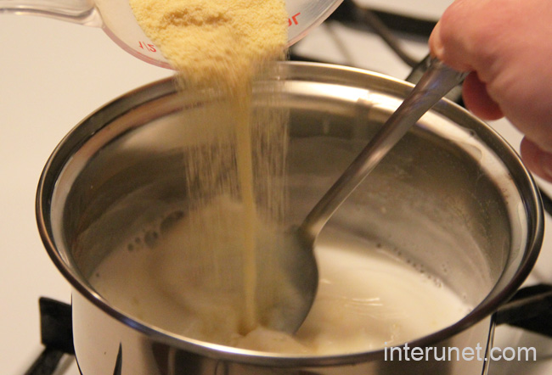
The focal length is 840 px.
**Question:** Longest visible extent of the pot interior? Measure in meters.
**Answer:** 0.186 metres

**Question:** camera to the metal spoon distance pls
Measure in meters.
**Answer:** 0.306 metres

